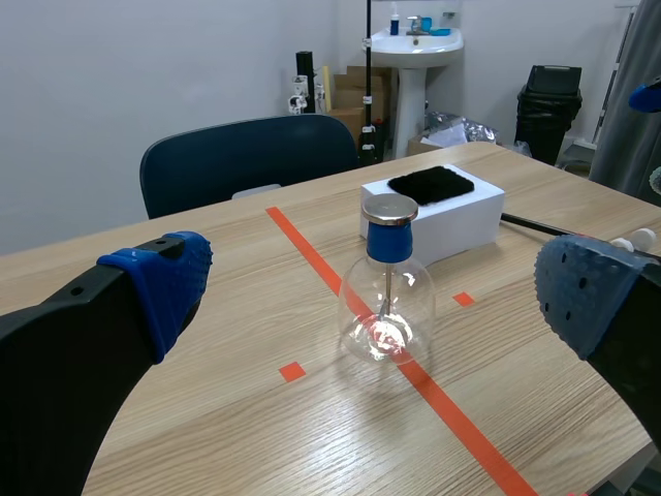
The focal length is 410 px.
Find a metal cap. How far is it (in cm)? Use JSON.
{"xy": [390, 209], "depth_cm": 33.6}
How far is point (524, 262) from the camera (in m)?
0.53
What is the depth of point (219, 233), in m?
0.61
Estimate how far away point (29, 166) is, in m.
1.09
